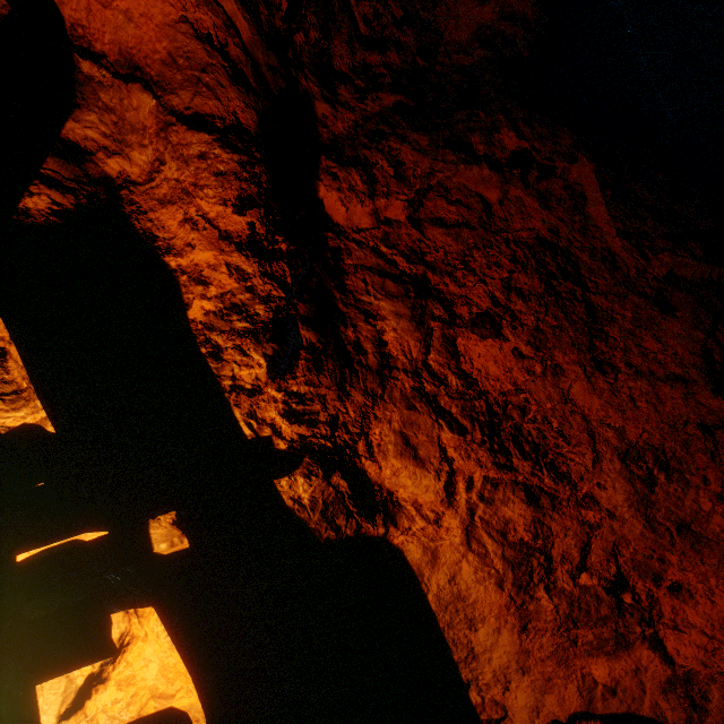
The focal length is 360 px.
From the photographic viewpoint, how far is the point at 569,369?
7.20 feet

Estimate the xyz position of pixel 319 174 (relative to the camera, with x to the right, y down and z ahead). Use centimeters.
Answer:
(-26, -115, 222)

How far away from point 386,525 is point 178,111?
8.15 ft

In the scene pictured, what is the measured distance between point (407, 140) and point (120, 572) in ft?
9.89

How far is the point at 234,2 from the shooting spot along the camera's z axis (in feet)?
5.83

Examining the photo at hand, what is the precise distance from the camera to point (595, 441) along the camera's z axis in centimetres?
215

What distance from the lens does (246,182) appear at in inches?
75.6

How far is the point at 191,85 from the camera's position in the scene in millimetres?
1784

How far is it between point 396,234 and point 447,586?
2.13m

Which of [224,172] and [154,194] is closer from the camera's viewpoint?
[224,172]

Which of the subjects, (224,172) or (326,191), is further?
(326,191)

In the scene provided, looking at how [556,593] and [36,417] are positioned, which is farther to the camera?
[556,593]

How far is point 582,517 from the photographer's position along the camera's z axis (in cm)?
206

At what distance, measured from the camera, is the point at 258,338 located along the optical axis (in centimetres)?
191

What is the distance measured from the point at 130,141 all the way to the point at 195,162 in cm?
44

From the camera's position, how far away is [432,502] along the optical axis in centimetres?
216

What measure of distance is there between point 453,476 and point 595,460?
84 centimetres

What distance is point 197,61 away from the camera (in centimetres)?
175

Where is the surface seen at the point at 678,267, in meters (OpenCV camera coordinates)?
(1.94, -0.58, 2.22)

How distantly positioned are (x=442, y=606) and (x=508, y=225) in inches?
92.0

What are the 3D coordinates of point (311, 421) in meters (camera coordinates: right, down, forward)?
(-0.27, 0.32, 1.94)
